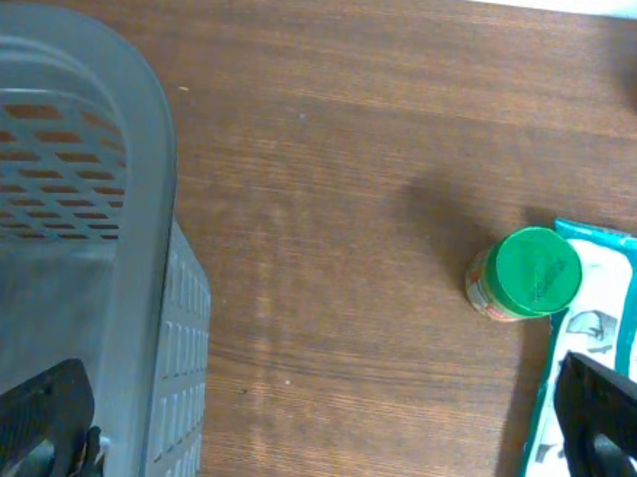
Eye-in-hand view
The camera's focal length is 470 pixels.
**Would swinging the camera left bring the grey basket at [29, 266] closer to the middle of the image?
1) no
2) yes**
2

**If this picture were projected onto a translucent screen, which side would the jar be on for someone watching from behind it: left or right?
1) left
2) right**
1

